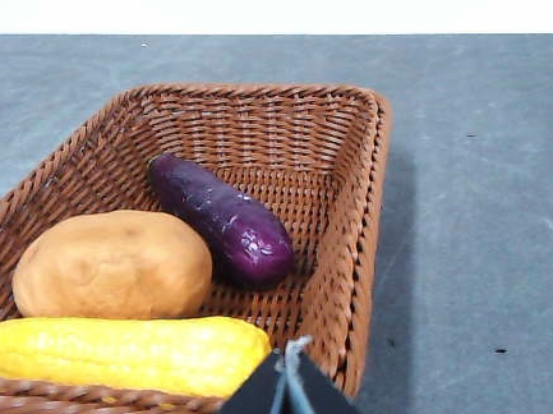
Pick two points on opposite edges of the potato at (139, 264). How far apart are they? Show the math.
Physical span ≈ 8.6 cm
Endpoints: (18, 264), (211, 264)
Span in pixels = 211 - 18 = 193 px
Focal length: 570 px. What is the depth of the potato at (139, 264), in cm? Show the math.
Distance from the camera = focal length * physical span / span in pixels = 570 * 8.6 / 193 = 25.4 cm
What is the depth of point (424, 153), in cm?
45.4
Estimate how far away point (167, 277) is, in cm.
25.2
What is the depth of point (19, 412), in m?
0.190
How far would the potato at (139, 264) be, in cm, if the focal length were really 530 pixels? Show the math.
Distance from the camera = focal length * physical span / span in pixels = 530 * 8.6 / 193 = 23.6 cm
